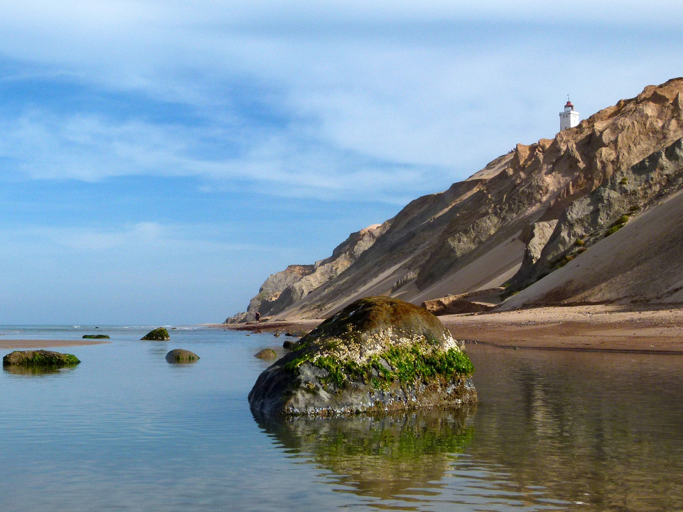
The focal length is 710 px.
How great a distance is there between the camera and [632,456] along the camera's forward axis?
847 centimetres

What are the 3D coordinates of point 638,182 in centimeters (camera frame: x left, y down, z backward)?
(-2361, -586, -5685)

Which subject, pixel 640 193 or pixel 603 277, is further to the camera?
pixel 640 193

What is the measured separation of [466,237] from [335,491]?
7089cm

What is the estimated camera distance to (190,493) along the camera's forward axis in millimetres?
7049

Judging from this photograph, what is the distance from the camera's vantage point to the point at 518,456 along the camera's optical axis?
28.2 feet

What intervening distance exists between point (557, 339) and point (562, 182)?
4890cm

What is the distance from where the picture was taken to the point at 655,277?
3808 cm

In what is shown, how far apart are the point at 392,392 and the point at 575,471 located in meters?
4.97

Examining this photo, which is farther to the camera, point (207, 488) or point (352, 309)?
point (352, 309)

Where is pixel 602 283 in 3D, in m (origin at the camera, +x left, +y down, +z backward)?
(-15.05, 1.60, -41.31)

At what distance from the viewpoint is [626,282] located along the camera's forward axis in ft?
129

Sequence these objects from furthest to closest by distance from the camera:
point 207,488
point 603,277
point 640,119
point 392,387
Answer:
point 640,119 > point 603,277 > point 392,387 > point 207,488

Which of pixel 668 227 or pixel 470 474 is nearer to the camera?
pixel 470 474

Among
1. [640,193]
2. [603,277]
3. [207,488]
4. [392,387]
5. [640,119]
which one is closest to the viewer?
[207,488]

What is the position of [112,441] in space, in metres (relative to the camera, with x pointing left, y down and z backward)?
(3.20, 2.59, -9.91)

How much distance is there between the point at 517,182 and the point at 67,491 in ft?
251

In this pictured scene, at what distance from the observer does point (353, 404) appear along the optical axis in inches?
475

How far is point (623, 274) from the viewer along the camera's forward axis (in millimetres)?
40601

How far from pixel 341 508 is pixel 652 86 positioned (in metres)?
78.3

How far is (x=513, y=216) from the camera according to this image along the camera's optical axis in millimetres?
75285

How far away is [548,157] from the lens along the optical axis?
255ft

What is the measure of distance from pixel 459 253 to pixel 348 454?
222 feet
